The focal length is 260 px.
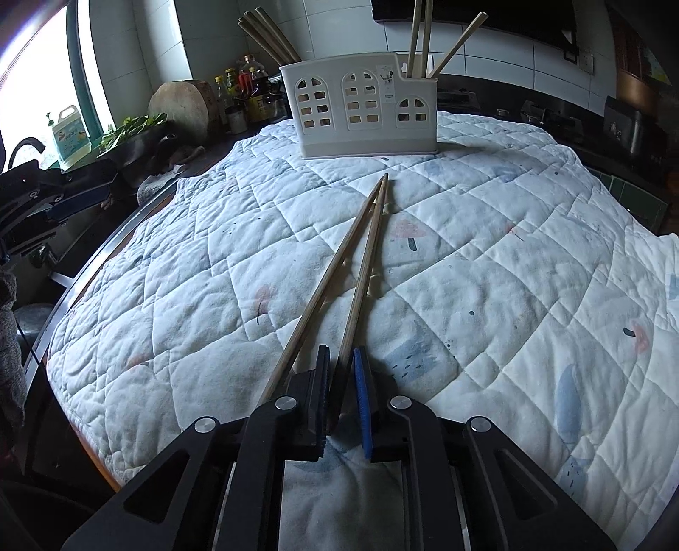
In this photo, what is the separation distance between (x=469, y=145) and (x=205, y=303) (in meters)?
0.404

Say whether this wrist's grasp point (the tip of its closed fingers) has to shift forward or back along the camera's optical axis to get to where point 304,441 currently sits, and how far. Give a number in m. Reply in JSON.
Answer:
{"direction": "back", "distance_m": 0.062}

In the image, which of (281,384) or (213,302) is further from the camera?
(213,302)

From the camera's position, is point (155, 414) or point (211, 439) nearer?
point (211, 439)

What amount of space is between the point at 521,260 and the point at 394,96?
9.49 inches

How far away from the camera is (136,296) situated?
0.641 feet

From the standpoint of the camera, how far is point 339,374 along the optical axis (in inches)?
4.62

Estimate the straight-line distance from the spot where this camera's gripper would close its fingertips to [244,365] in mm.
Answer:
54

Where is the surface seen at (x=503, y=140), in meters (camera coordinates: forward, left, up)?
(0.334, -0.287, 0.258)

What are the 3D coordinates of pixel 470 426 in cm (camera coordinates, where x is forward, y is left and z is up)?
(6.5, -4.0, -4.2)

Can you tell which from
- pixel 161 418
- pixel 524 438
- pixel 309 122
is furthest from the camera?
pixel 309 122

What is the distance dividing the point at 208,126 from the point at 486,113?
2.998 feet

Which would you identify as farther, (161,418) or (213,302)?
(213,302)

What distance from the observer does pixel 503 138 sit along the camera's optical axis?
13.55 inches

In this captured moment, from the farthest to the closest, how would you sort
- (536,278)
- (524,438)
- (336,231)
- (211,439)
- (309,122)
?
(309,122) > (336,231) > (536,278) > (524,438) > (211,439)

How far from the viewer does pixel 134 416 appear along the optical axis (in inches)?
4.48

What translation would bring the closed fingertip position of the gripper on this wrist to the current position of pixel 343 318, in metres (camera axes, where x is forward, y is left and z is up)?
(0.015, -0.002, 0.020)

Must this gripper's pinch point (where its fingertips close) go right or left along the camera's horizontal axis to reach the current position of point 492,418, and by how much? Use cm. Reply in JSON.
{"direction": "right", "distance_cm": 6.8}

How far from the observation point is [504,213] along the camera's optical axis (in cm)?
19.3

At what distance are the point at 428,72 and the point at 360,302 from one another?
0.309 meters

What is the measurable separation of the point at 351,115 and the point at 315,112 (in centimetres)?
4.7

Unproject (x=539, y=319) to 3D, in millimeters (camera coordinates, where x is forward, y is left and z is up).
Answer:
(121, -120, -18)

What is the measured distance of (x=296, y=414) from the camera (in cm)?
7.7

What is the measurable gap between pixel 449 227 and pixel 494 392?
0.130m

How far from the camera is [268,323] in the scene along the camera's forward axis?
153 mm

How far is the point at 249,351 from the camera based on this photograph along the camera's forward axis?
140mm

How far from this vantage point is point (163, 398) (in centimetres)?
12.3
